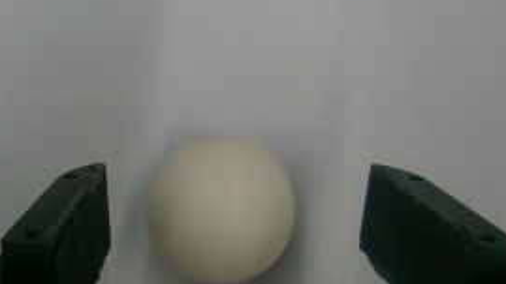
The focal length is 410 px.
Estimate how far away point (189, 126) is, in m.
0.14
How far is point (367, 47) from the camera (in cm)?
13.5
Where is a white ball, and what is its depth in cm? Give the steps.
Position in the image: (222, 204)
Edge pixels: (147, 211), (294, 211)
Apparent size = 294 - 147 = 147 px
Physical size ~ 3.8 cm
Depth = focal length * physical size / apparent size = 410 * 3.8 / 147 = 10.6 cm
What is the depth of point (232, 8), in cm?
13.8
